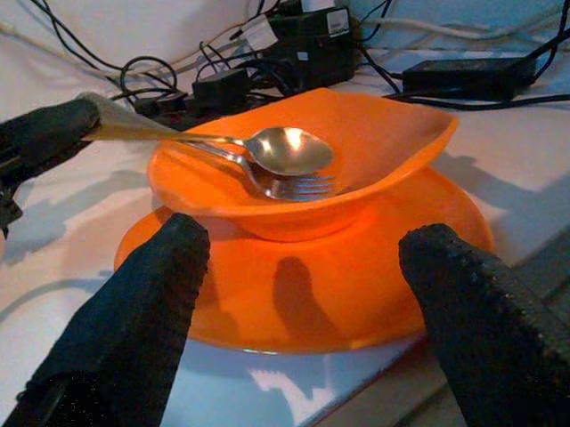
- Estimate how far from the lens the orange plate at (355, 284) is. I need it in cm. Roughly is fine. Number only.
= 18
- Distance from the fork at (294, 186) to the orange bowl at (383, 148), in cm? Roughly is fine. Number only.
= 7
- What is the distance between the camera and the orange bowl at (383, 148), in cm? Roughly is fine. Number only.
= 25
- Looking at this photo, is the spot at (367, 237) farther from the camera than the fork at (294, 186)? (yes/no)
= No.
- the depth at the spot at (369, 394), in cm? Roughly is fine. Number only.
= 14
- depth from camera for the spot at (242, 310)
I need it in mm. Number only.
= 183
